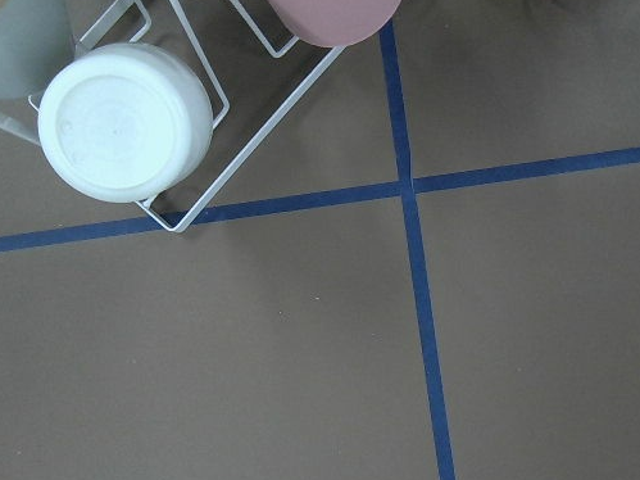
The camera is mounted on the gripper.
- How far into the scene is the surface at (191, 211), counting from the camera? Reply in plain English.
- Its depth is about 15.2 inches.
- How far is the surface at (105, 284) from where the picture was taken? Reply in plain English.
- It's roughly 15.7 inches from the lens.
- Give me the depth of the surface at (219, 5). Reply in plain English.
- Looks like 15.9 inches.
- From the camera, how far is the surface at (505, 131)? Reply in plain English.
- That's 15.1 inches.
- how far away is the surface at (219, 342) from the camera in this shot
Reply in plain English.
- 15.4 inches, roughly.
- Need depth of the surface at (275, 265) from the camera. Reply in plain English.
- About 15.4 inches from the camera.
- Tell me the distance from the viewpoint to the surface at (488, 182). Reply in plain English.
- About 15.1 inches.
